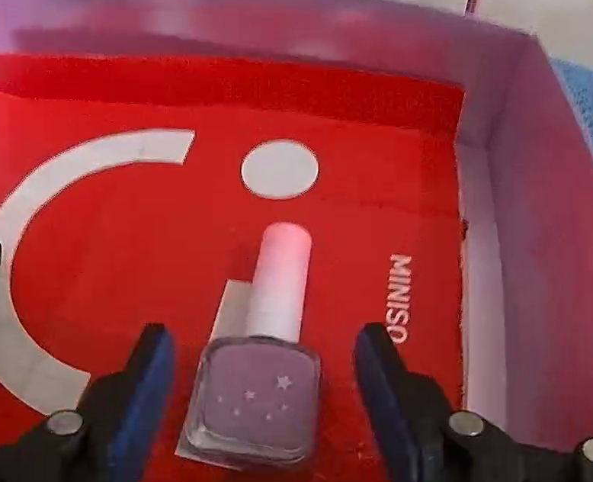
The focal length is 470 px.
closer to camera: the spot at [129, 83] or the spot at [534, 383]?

spot at [534, 383]

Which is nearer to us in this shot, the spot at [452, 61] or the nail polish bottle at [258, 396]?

nail polish bottle at [258, 396]

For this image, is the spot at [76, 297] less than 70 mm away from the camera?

no

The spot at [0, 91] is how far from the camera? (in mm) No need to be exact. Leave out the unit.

224

